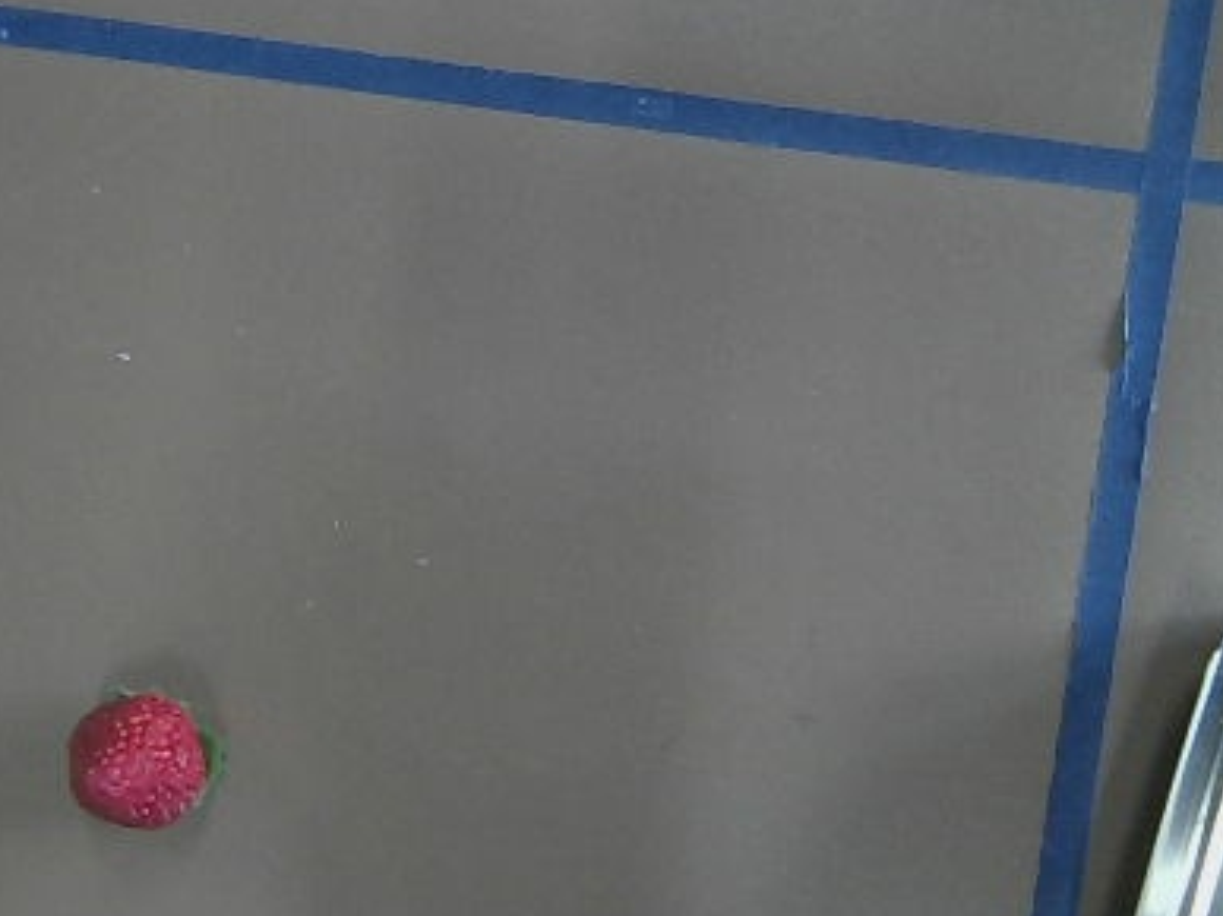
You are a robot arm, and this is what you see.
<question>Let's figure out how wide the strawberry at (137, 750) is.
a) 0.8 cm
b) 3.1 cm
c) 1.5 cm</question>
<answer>b</answer>
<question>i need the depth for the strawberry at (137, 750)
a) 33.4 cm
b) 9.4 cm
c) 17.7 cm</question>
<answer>a</answer>
